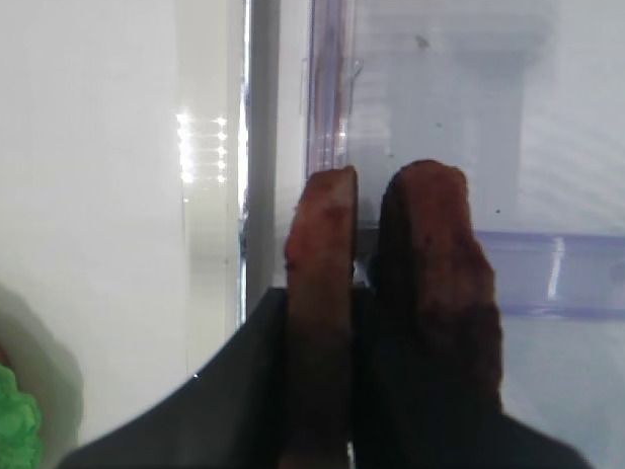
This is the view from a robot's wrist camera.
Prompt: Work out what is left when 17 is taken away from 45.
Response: 28

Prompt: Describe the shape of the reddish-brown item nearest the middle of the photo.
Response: It looks like a long, narrow strip with a blunt upper end and slightly uneven edges.

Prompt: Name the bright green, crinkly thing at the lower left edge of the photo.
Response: Probably a piece of lettuce

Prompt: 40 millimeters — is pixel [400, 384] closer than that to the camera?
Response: no

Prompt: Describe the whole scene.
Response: Two reddish-brown pieces stand side by side in the lower middle, with a blurry dark shape around their lower parts. Behind them are clear, purple-tinted plastic edges and a shiny vertical strip beside a pale surface. Something bright green and crinkled shows at the lower left edge.

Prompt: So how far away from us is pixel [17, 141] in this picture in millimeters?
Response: 179

